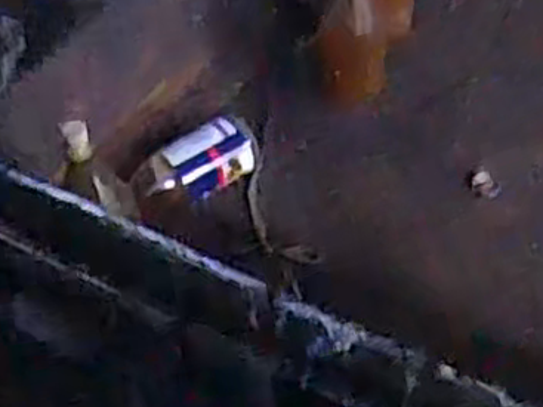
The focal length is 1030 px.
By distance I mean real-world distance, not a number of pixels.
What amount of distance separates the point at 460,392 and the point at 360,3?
62.1cm

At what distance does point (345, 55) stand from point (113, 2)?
0.855ft

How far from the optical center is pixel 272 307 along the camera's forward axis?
0.56 metres

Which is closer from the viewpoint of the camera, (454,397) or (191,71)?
(454,397)

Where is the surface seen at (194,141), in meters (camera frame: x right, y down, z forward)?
(-0.075, -0.060, 1.018)

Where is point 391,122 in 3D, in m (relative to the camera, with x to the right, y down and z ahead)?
(0.128, -0.086, 1.107)

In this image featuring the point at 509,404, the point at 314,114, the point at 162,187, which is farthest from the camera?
the point at 314,114

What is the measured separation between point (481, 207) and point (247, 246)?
24.1 centimetres

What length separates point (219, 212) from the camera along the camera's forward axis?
101.7 cm

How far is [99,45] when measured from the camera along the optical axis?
1.02 m

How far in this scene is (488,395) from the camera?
0.51 m

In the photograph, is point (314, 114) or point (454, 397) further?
point (314, 114)

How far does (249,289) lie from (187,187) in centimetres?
44.6

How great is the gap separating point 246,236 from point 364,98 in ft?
0.70

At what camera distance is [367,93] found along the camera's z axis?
111.9 centimetres

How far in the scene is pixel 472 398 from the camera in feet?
1.67

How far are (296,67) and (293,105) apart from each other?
0.04 metres

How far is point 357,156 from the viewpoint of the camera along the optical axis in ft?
3.65

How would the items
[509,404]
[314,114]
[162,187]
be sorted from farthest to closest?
[314,114]
[162,187]
[509,404]

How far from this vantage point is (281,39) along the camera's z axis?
3.751 feet

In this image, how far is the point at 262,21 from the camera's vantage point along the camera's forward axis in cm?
114.5

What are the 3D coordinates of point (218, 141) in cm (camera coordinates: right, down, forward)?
(-5.1, -6.0, 101.6)
